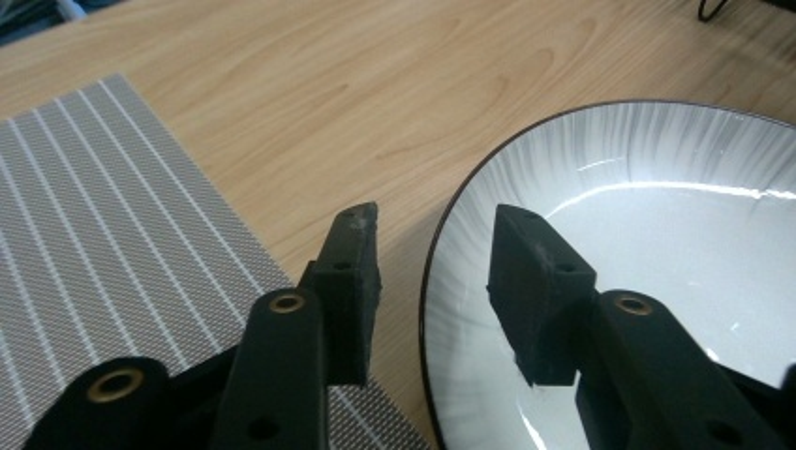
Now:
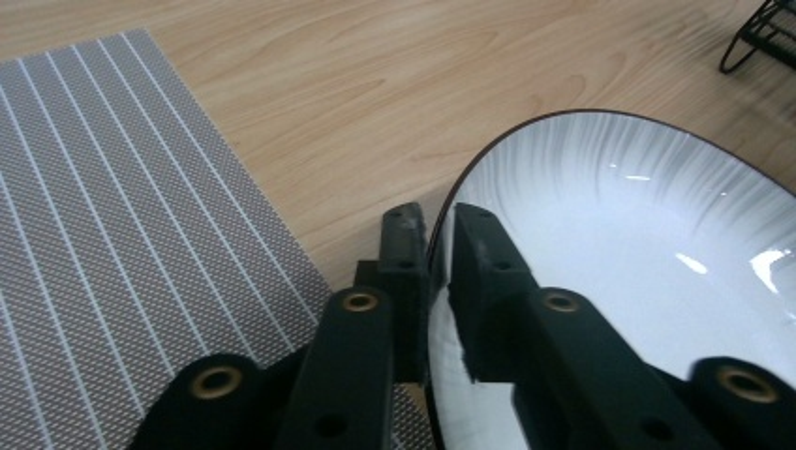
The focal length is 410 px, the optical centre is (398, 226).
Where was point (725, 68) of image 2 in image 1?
[704, 16]
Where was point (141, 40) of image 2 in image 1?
[117, 83]
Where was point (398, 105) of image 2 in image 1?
[362, 107]
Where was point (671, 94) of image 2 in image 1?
[646, 52]
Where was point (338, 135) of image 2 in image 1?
[305, 145]
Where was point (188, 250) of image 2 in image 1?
[166, 273]
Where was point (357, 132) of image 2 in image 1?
[323, 139]
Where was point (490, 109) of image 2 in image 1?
[455, 97]
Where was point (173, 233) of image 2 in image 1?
[152, 259]
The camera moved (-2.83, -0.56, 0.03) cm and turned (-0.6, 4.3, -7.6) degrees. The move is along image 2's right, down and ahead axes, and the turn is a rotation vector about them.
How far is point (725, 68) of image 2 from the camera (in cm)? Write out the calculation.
Same point in image 1: (704, 16)
Lens distortion: small
Corrected for the turn = (704, 16) rotated by (0.6, -4.3, 7.6) degrees = (683, 60)
Disparity in x = 683 - 725 = -42 px
Pixels from centre = 683 - 398 = 285 px
Depth = (focal length * move right - pixels from centre * move ahead) / disparity = (410 * (-2.83) - 285 * 0.03) / (-42) = (-1160.3 - 8.55) / (-42) = -1168.85 / (-42) = 27.8 cm
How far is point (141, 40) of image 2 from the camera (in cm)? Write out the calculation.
Same point in image 1: (117, 83)
Lens distortion: small
Corrected for the turn = (117, 83) rotated by (0.6, -4.3, 7.6) degrees = (92, 30)
Disparity in x = 92 - 141 = -49 px
Pixels from centre = 92 - 398 = -306 px
Depth = (focal length * move right - pixels from centre * move ahead) / disparity = (410 * (-2.83) - (-306) * 0.03) / (-49) = (-1160.3 - (-9.18)) / (-49) = -1151.12 / (-49) = 23.5 cm
